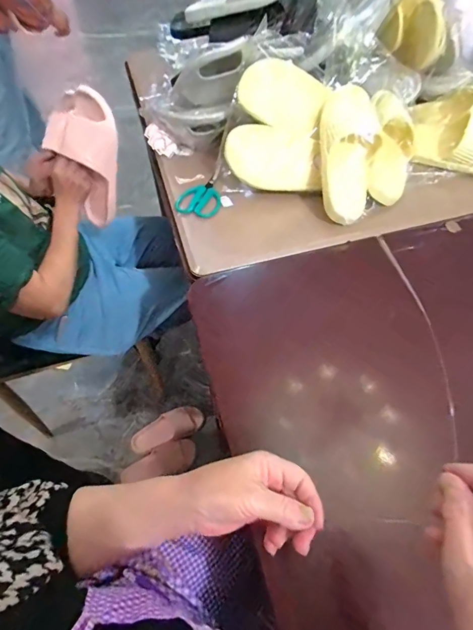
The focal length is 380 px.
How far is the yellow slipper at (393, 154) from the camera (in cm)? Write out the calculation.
Edge pixels: (390, 91), (385, 206)
True span parallel to the image plane ≈ 21.9 cm
Span in pixels = √((390 - 385)² + (206 - 91)²) = 115 px
Distance from the camera = focal length · true span / span in pixels = 380 · 21.9 / 115 = 72.4 cm
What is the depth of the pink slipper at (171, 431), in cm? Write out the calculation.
Edge pixels: (130, 443), (202, 414)
True span parallel to the image plane ≈ 25.8 cm
Span in pixels = √((202 - 130)² + (443 - 414)²) = 78 px
Distance from the camera = focal length · true span / span in pixels = 380 · 25.8 / 78 = 125.7 cm
